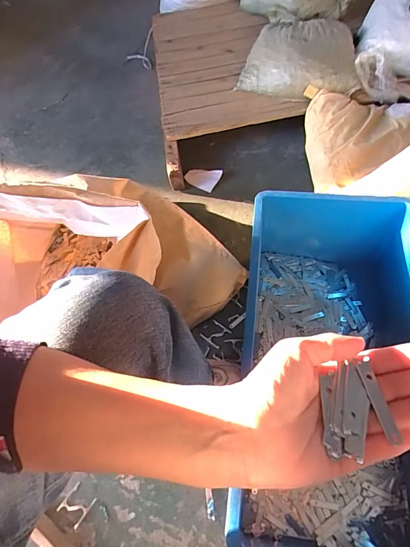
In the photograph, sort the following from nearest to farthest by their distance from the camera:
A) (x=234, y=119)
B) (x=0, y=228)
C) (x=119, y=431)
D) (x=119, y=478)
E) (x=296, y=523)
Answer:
(x=119, y=431)
(x=296, y=523)
(x=119, y=478)
(x=0, y=228)
(x=234, y=119)

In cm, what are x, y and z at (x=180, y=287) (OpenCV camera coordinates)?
(-5.2, 3.0, 77.2)

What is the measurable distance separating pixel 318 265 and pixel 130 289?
64.6cm

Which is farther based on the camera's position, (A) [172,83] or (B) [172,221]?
(A) [172,83]

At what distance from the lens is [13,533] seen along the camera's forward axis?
30.7cm

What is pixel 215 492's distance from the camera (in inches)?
24.32

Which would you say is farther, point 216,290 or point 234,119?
point 234,119

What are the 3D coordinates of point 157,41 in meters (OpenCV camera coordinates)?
(-0.198, -0.960, 1.476)

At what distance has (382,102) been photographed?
3.558 feet

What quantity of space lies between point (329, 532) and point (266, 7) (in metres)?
1.735

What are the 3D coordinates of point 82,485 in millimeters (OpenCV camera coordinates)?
(-221, 382, 643)

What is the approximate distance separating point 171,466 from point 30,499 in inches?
6.87

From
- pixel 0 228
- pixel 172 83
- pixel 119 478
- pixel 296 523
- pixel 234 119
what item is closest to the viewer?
pixel 296 523

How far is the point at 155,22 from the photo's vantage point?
1.507 m

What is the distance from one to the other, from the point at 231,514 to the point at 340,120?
98.3 centimetres

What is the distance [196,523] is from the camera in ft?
1.961

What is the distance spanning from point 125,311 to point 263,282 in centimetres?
56.5

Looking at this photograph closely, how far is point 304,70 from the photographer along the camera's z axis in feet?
3.412

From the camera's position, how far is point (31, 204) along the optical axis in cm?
46.5

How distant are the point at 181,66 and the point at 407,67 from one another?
29.75 inches

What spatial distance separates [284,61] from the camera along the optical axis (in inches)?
42.46

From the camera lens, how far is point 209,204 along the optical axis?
102.2 centimetres

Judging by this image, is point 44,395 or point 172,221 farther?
point 172,221
